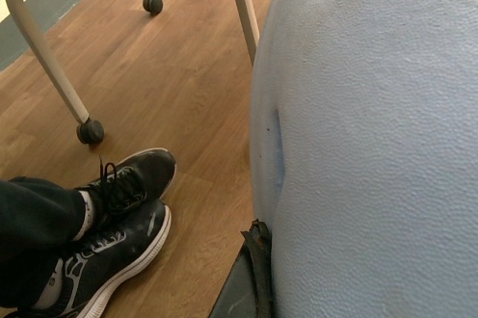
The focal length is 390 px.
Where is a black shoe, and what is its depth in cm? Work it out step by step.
Location: (111, 255)
Endpoints: (66, 251), (112, 293)
Size in pixels = sqrt((112 - 66)^2 + (293 - 251)^2) = 62 px
Actual size ≈ 9.4 cm
Distance from the camera = focal length * actual size / size in pixels = 390 * 9.4 / 62 = 59.1 cm
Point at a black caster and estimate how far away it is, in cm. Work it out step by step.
Location: (90, 133)
Endpoints: (77, 131), (103, 131)
Size in pixels = 103 - 77 = 26 px
Actual size ≈ 5.3 cm
Distance from the camera = focal length * actual size / size in pixels = 390 * 5.3 / 26 = 79.5 cm
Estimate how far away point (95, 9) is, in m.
1.281
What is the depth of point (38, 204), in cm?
48.6
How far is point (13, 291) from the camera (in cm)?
50.3
